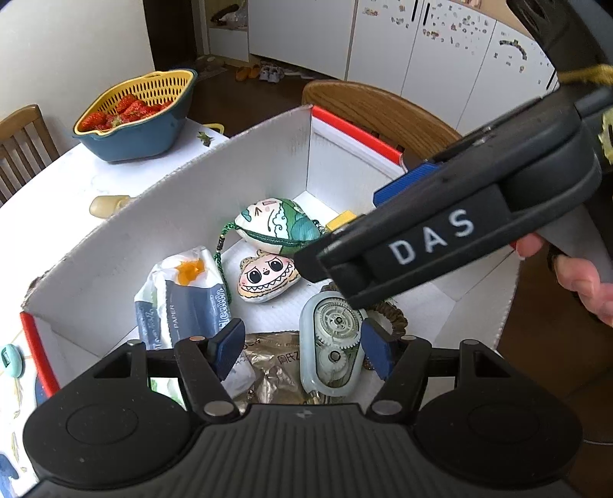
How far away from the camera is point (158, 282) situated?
0.581 feet

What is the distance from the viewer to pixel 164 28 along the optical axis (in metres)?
1.832

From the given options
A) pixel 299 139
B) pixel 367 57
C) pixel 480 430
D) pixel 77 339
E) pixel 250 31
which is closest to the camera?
pixel 480 430

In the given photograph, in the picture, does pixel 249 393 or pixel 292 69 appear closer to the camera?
pixel 249 393

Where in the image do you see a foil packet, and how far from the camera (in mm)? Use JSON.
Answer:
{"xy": [268, 364], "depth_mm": 176}

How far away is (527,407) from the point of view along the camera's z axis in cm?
4.7

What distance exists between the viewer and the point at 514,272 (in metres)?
0.161

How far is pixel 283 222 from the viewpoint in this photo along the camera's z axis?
0.222 m

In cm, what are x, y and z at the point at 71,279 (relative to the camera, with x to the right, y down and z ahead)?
(-15.4, 1.6, 14.3)

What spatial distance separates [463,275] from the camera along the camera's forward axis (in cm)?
22.4

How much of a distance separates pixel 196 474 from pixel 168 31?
3.128 metres

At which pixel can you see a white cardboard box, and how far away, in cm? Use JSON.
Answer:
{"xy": [115, 245], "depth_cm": 16.3}

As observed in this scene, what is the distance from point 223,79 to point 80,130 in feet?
7.578

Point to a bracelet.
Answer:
(391,310)

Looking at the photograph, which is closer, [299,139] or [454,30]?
[299,139]

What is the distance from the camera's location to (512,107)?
1085 millimetres

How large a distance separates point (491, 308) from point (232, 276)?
0.214 meters

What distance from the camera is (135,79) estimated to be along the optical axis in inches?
13.71

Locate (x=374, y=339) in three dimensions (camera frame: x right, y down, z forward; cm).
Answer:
(2.9, 3.5, 11.3)

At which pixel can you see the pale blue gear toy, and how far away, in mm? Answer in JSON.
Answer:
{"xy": [333, 341], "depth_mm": 190}

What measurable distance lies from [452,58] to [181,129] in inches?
60.59
